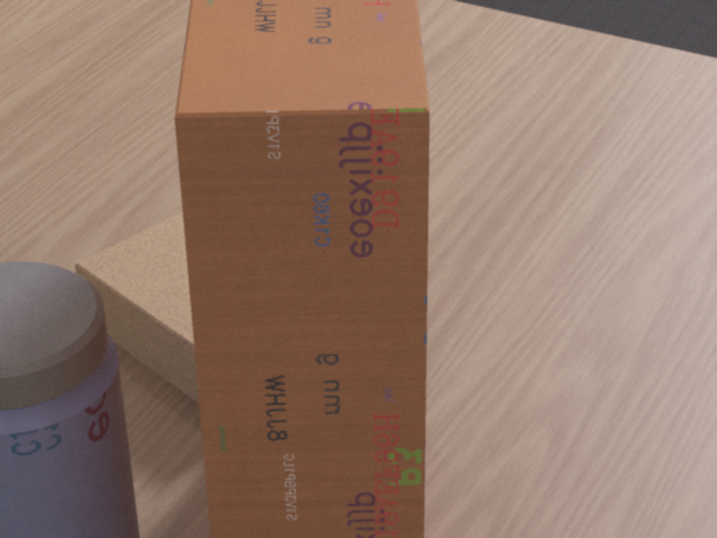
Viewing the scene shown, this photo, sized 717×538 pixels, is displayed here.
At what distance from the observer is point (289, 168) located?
37.3 cm

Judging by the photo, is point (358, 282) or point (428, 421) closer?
point (358, 282)

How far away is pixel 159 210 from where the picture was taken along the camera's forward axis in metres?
0.75

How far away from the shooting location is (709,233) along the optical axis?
73.1cm

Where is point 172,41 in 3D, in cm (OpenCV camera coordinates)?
(-9.7, -11.9, 88.4)

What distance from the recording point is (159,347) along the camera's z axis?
645 millimetres

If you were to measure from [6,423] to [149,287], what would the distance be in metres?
0.19

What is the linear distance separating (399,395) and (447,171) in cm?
37.3

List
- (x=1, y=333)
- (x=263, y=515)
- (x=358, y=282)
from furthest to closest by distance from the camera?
(x=1, y=333) > (x=263, y=515) > (x=358, y=282)

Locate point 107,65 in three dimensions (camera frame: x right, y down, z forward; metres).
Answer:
(-0.128, -0.104, 0.863)

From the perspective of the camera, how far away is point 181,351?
63.3 cm

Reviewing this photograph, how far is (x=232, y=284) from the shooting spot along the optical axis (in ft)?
1.28

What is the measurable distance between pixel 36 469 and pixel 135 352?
0.605ft

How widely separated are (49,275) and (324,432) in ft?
0.40

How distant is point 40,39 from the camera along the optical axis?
2.912 feet

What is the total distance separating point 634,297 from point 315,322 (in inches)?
12.61

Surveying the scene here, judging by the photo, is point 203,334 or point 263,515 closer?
point 203,334

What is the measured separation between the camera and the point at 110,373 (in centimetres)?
48.9

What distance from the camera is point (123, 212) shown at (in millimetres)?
751

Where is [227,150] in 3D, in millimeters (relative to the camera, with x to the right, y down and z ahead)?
(-29, -26, 370)

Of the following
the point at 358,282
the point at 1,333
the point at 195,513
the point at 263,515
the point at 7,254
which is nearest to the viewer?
the point at 358,282

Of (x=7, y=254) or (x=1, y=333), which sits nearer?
(x=1, y=333)

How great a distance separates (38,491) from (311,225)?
149 mm
